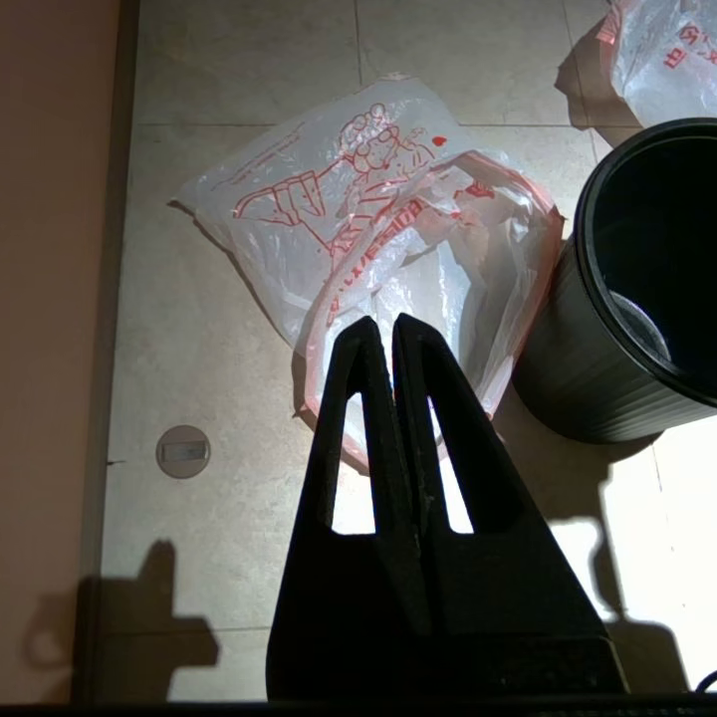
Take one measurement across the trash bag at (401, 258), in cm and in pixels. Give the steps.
Real size ≈ 32.8 cm
Endpoints: (279, 331), (531, 182)
Size in the image = √((531 - 279)² + (331 - 182)²) = 293 px
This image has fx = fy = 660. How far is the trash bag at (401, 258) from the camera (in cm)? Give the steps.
Depth = focal length × real size / size in the image = 660 × 32.8 / 293 = 73.9 cm
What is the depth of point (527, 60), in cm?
104.3
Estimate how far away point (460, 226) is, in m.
0.75
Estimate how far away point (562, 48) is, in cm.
106.1
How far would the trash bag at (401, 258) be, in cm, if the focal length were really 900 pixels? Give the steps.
Depth = focal length × real size / size in the image = 900 × 32.8 / 293 = 100.8 cm
